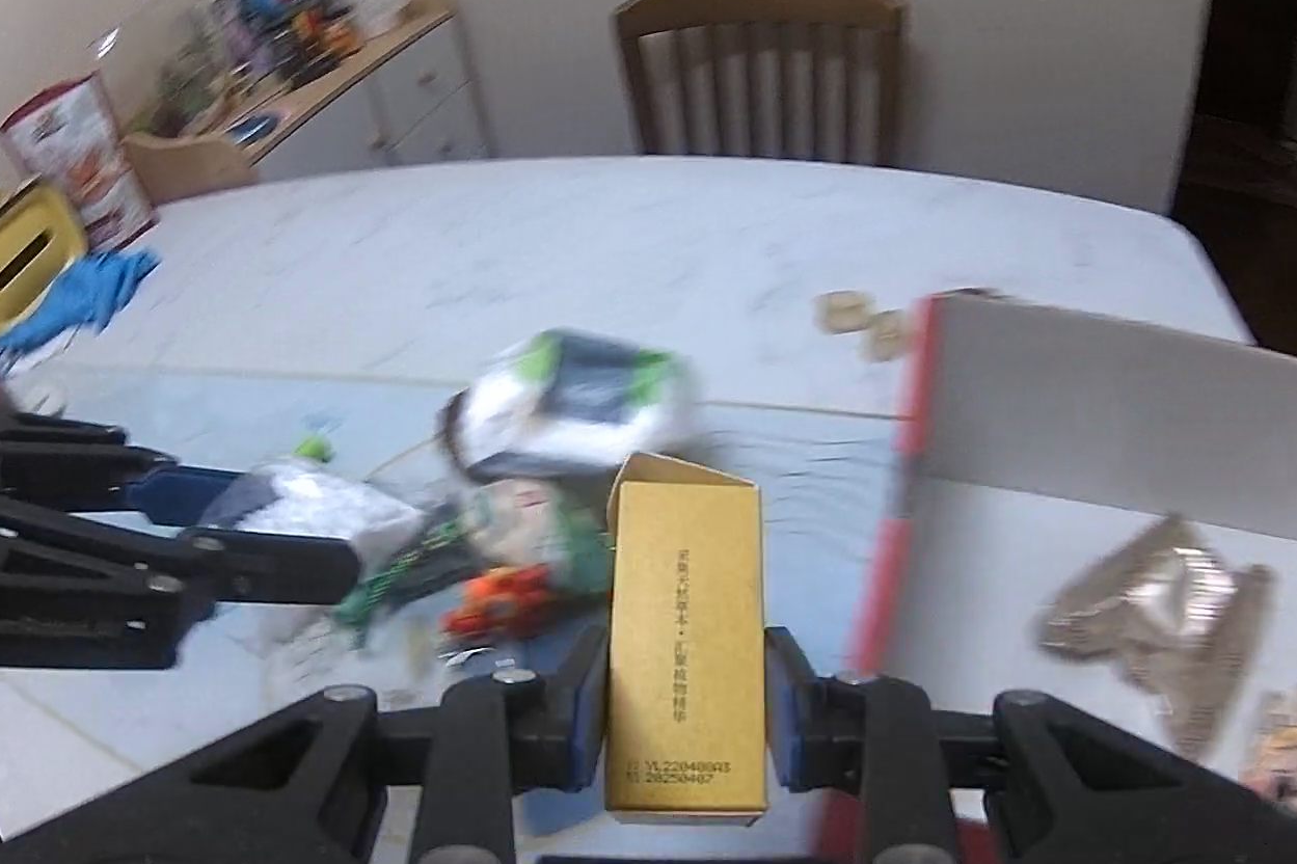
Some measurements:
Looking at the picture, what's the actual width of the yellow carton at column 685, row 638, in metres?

0.027 metres

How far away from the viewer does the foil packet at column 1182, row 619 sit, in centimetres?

26.7 centimetres

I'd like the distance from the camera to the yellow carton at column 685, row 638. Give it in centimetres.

13.4 centimetres

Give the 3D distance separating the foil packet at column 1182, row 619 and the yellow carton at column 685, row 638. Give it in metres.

0.245 metres

